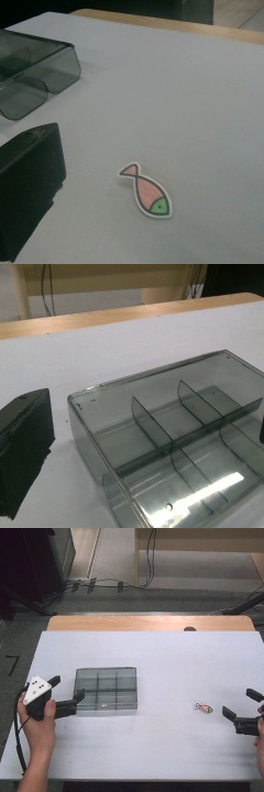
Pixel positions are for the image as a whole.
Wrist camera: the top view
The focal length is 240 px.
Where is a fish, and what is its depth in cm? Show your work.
Position in the image: (146, 191)
Opposite edges: (136, 200), (159, 184)
Span in pixels = sqrt((159 - 136)^2 + (200 - 184)^2) = 28 px
Real span ≈ 2.3 cm
Depth = focal length * real span / span in pixels = 240 * 2.3 / 28 = 19.7 cm
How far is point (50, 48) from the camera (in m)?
0.317
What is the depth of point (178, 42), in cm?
41.2
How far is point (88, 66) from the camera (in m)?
0.374
